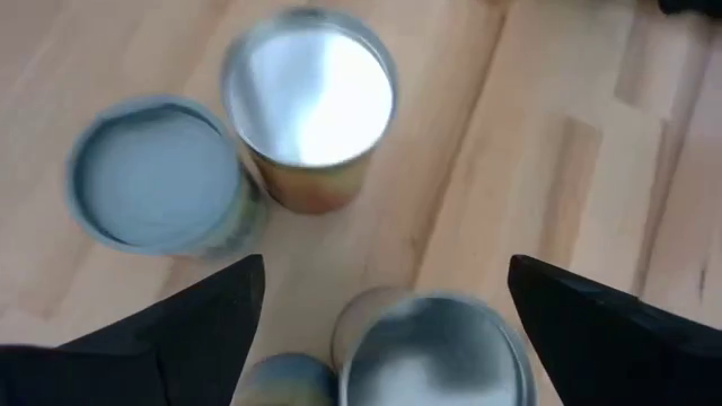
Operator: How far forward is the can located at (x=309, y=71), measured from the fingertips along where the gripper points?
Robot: Measured along the approach axis, the fingertips are short of the can located at (x=309, y=71) by 4.8 cm.
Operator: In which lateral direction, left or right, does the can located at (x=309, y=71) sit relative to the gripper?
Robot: Compared with the jaws, the can located at (x=309, y=71) is off to the left.
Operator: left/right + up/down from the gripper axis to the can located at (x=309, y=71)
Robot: The sideways and vertical offset from the gripper's axis to the can located at (x=309, y=71) is 2.9 cm to the left and 5.4 cm up.
